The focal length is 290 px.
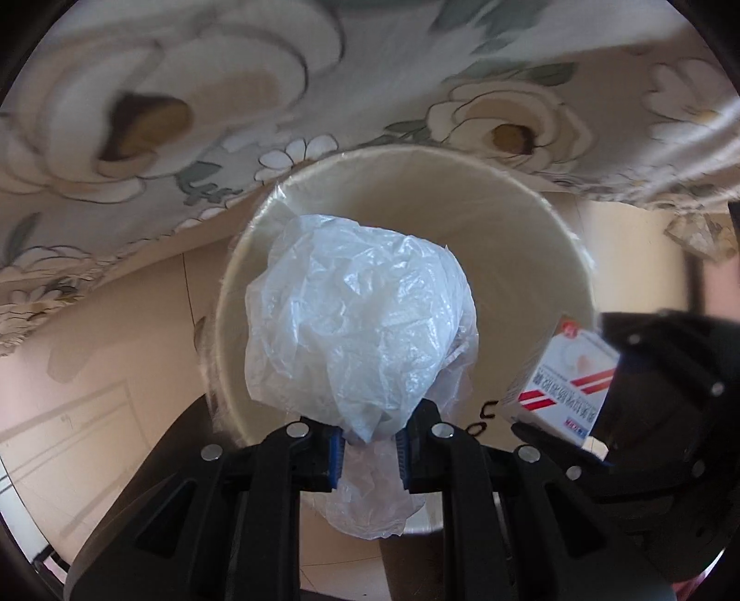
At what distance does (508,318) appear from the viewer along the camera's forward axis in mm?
267

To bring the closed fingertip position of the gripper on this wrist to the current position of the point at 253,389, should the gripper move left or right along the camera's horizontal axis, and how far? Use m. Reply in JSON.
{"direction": "left", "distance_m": 0.038}

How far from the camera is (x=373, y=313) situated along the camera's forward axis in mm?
79

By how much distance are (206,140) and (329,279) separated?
0.185 ft

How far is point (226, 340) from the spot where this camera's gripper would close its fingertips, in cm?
7.8

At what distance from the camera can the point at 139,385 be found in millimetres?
383

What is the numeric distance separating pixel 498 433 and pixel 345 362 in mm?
204

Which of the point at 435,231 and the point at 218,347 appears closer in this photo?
the point at 218,347

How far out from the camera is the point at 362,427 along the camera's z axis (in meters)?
0.076

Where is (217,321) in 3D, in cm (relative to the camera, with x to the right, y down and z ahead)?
(-7.9, 0.7, 12.7)

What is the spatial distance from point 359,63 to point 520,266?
21.0 cm

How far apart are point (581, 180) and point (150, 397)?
659 mm

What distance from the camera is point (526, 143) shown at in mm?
117

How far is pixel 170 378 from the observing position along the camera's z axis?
1.288 ft

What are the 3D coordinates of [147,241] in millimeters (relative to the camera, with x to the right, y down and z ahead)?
(-120, -35, 112)

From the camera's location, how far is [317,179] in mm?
143

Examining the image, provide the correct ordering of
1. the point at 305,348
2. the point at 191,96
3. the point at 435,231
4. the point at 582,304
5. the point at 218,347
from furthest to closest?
the point at 435,231
the point at 582,304
the point at 218,347
the point at 305,348
the point at 191,96

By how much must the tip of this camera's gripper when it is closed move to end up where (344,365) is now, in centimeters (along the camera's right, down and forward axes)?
(-0.8, -1.9, -5.6)

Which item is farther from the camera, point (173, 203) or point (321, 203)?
point (321, 203)

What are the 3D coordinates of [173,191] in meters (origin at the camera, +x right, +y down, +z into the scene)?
(-0.074, -0.043, 0.079)

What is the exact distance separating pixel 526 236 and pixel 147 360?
0.581 meters

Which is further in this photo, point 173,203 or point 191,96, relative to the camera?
point 173,203

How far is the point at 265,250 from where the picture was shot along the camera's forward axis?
146 millimetres

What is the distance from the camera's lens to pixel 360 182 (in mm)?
167

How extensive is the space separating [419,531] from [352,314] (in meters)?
0.169

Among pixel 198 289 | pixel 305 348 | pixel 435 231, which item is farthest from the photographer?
pixel 198 289

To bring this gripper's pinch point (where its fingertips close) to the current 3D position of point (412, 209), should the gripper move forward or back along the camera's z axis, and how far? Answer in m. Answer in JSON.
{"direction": "forward", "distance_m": 0.088}
